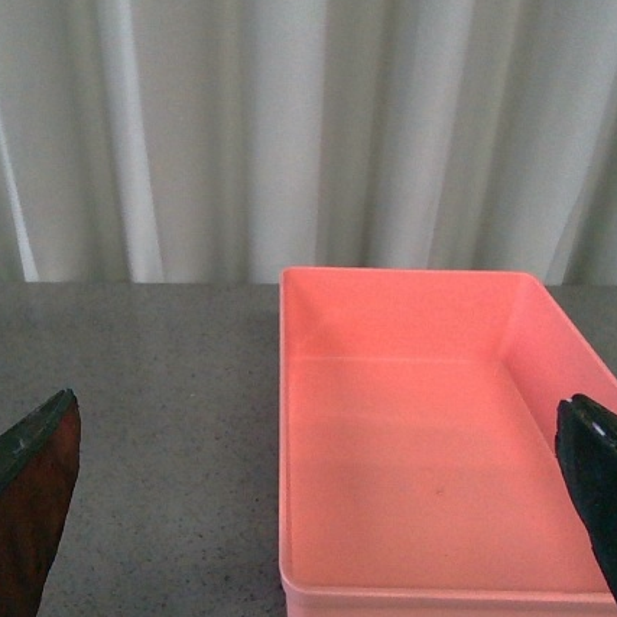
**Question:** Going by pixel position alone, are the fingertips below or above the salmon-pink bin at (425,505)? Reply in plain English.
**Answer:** In the image, the fingertips are above the salmon-pink bin at (425,505).

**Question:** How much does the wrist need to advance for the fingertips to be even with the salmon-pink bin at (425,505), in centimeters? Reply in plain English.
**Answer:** The gripper's remaining advance to be level with the salmon-pink bin at (425,505) is 21.9 cm.

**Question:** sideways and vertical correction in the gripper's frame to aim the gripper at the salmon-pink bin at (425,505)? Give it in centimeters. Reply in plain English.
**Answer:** In the tool frame, pointing the fingers straight at the salmon-pink bin at (425,505) calls for a shift of 11.8 cm to the right and 30.1 cm down.

